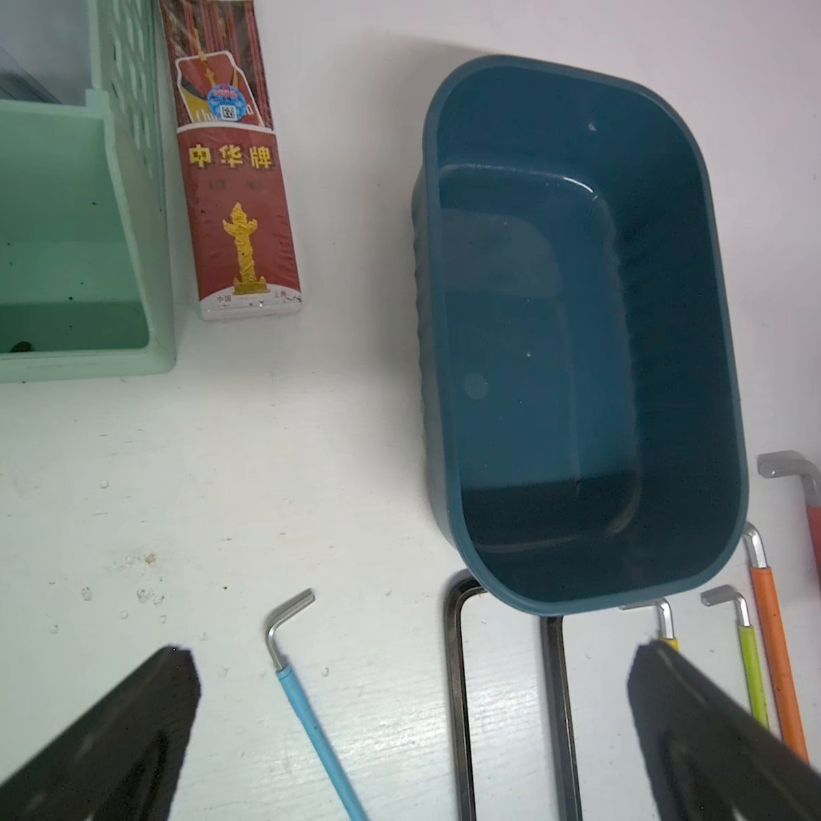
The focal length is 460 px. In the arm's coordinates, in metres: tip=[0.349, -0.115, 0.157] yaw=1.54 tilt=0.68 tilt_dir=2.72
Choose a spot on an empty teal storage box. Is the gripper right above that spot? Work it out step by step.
Empty teal storage box: pixel (578, 320)
Going straight down, the gripper lands at: (329, 554)
Offset right in the picture ≈ 0.152 m
Offset up in the picture ≈ 0.129 m
Picture right, in the arm's axes = (cos(yaw), sin(yaw)) = (cos(1.54), sin(1.54)) = (0.031, 1.000)
Picture up, in the arm's axes = (-sin(yaw), cos(yaw)) = (-1.000, 0.031)
Move = offset right × picture right + offset up × picture up = 0.152 × (0.031, 1.000) + 0.129 × (-1.000, 0.031) = (-0.124, 0.156) m
Goal = tip + move = (0.349, -0.115) + (-0.124, 0.156) = (0.225, 0.041) m
Length of the move = √((-0.124)² + 0.156²) = 0.199 m
Lined up (within 0.02 m)? 0.199 ≥ 0.02, so no
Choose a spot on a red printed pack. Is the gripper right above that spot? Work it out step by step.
Red printed pack: pixel (240, 214)
Going straight down, the gripper lands at: (329, 554)
Offset right in the picture ≈ -0.050 m
Offset up in the picture ≈ 0.157 m
Picture right, in the arm's axes = (cos(yaw), sin(yaw)) = (cos(1.54), sin(1.54)) = (0.031, 1.000)
Picture up, in the arm's axes = (-sin(yaw), cos(yaw)) = (-1.000, 0.031)
Move = offset right × picture right + offset up × picture up = -0.050 × (0.031, 1.000) + 0.157 × (-1.000, 0.031) = (-0.159, -0.045) m
Goal = tip + move = (0.349, -0.115) + (-0.159, -0.045) = (0.190, -0.160) m
Length of the move = √((-0.159)² + (-0.045)²) = 0.165 m
Lined up (within 0.02 m)? 0.165 ≥ 0.02, so no
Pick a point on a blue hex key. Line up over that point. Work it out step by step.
Blue hex key: pixel (306, 718)
Going straight down, the gripper lands at: (329, 554)
Offset right in the picture ≈ -0.010 m
Offset up in the picture ≈ -0.070 m
Picture right, in the arm's axes = (cos(yaw), sin(yaw)) = (cos(1.54), sin(1.54)) = (0.031, 1.000)
Picture up, in the arm's axes = (-sin(yaw), cos(yaw)) = (-1.000, 0.031)
Move = offset right × picture right + offset up × picture up = -0.010 × (0.031, 1.000) + (-0.070) × (-1.000, 0.031) = (0.070, -0.012) m
Goal = tip + move = (0.349, -0.115) + (0.070, -0.012) = (0.419, -0.127) m
Length of the move = √(0.070² + (-0.012)²) = 0.071 m
Lined up to begin with (within 0.02 m)? 0.071 ≥ 0.02, so no
